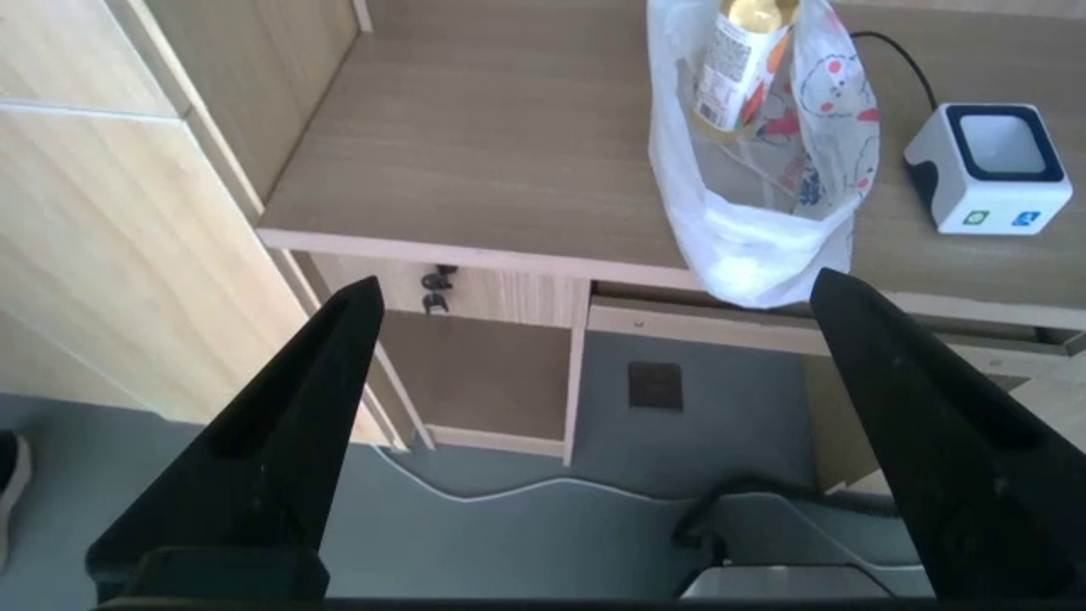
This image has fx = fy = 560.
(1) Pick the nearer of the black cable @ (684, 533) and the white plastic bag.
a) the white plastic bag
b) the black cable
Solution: a
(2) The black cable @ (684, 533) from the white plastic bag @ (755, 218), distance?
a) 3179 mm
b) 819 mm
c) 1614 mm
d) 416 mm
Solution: b
